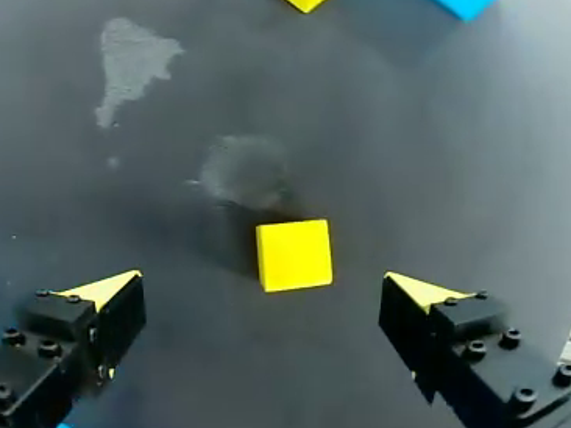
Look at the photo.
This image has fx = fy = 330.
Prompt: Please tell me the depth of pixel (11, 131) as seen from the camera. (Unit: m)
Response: 0.149

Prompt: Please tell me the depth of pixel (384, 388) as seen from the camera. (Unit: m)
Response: 0.178

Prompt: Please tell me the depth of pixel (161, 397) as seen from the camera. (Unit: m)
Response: 0.157

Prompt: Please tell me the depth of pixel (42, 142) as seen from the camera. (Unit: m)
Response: 0.154

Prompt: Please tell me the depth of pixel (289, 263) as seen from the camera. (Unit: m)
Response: 0.144

